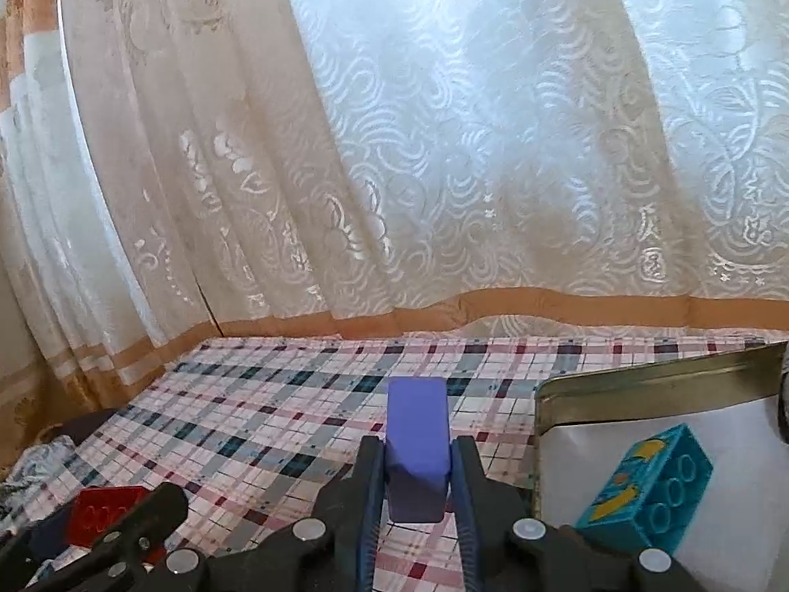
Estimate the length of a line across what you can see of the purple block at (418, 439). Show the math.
Physical span ≈ 5.0 cm
Endpoints: (418, 377), (418, 523)
Span in the image = 523 − 377 = 146 px
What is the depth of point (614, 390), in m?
0.227
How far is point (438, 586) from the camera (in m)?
0.187
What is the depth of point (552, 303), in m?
0.368
